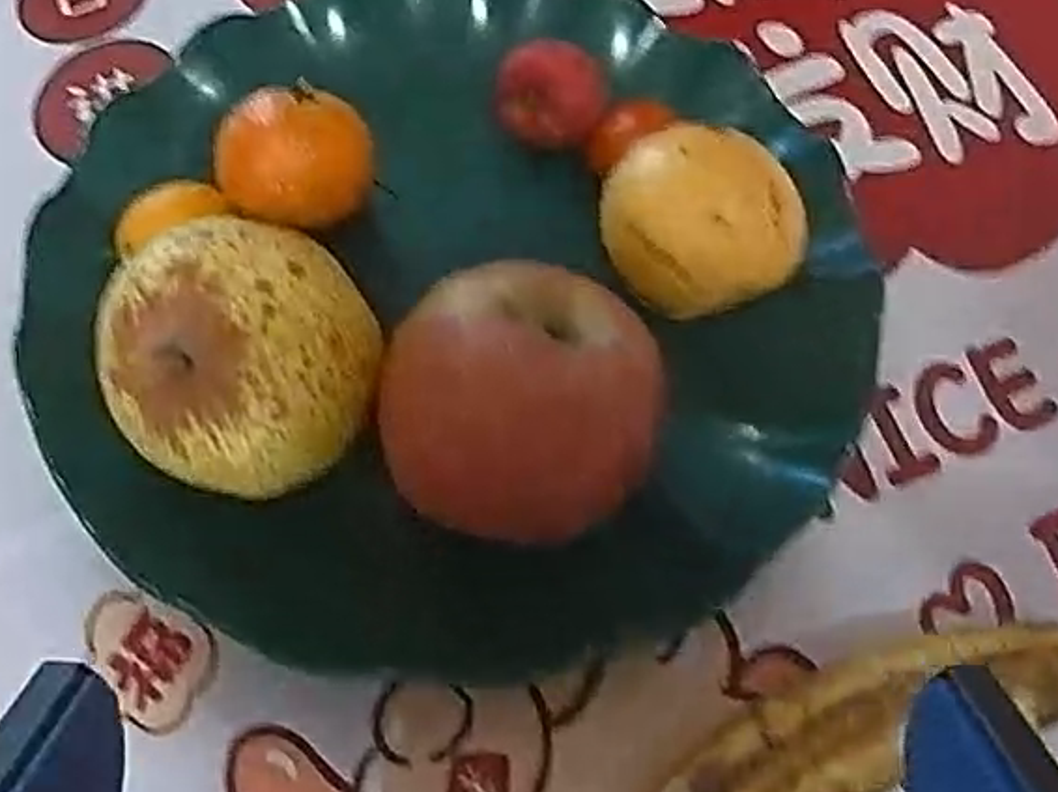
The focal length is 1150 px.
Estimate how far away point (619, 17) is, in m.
0.367
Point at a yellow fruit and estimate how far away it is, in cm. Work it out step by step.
Position in the image: (705, 219)
Opposite edges: (606, 253), (792, 179)
Size in pixels = sqrt((792 - 606)^2 + (253 - 179)^2) = 200 px
Physical size ≈ 5.4 cm
Depth = focal length * physical size / size in pixels = 1150 * 5.4 / 200 = 31.1 cm
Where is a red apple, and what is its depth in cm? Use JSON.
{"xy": [522, 396], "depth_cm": 25.2}
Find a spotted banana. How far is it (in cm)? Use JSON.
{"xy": [808, 776], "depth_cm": 23.4}
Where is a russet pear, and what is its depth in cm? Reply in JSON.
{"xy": [238, 355], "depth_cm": 25.6}
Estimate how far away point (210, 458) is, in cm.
26.2
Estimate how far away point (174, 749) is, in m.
0.265
